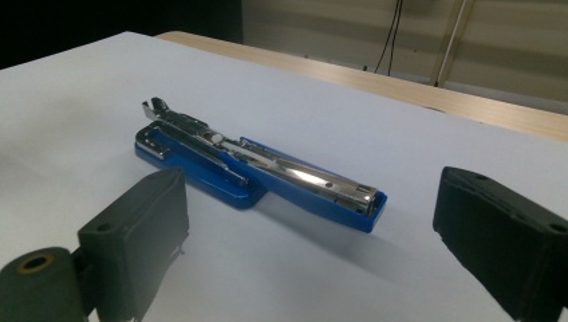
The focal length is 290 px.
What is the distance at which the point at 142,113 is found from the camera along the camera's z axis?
1.032ft

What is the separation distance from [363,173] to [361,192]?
0.072 meters

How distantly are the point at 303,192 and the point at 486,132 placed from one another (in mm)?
206

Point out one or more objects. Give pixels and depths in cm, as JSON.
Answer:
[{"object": "stapler", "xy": [261, 172], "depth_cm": 19.1}]

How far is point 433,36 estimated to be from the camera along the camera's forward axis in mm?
1226

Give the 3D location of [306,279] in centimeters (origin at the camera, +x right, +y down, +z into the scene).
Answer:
(1.3, 6.8, 16.6)

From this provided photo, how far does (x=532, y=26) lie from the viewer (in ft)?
3.482

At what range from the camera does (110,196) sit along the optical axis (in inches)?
8.68

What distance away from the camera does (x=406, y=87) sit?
15.26 inches

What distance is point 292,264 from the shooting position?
0.569ft

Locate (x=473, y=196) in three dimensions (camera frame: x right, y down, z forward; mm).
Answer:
(49, 9, 75)

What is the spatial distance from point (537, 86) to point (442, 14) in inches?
18.54

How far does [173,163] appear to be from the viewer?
232 millimetres

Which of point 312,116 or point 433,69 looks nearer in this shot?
point 312,116

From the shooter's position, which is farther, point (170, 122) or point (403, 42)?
point (403, 42)

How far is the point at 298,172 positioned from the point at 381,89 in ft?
0.840

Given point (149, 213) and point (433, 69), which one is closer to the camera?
point (149, 213)

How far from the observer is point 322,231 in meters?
0.191
